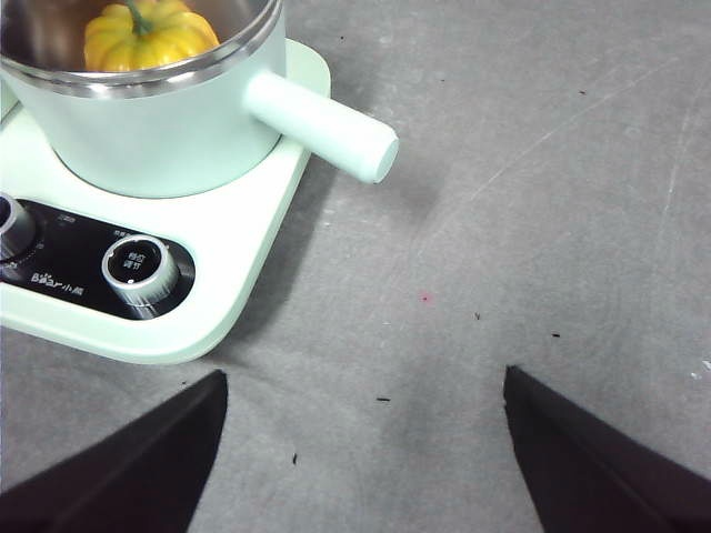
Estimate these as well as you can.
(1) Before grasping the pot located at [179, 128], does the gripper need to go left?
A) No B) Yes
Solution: B
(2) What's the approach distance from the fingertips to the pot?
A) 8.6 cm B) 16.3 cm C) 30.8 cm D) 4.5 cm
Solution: B
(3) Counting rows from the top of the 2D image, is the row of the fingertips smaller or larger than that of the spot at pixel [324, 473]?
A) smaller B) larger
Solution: A
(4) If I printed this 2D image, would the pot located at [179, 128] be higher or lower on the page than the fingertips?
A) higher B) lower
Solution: A
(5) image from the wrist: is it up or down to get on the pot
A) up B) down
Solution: A
